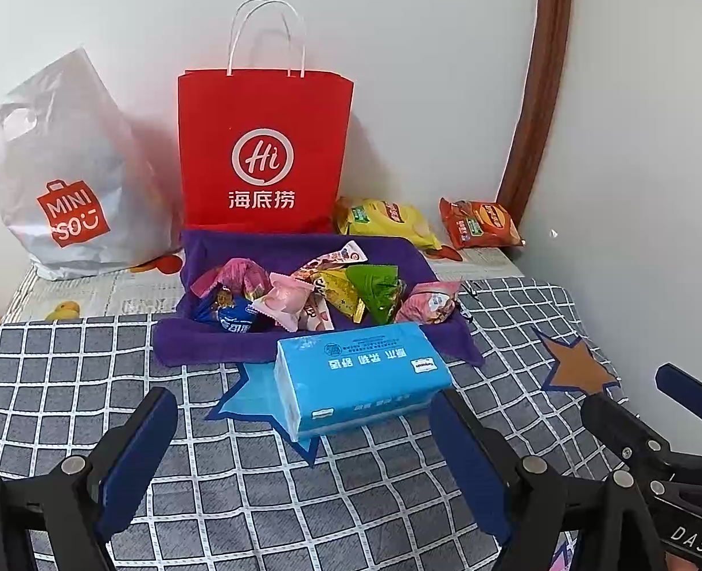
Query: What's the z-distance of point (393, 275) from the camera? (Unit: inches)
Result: 15.5 in
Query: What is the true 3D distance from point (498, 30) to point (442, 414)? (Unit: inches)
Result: 30.1 in
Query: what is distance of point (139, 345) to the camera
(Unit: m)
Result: 0.341 m
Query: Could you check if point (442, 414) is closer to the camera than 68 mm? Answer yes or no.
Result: no
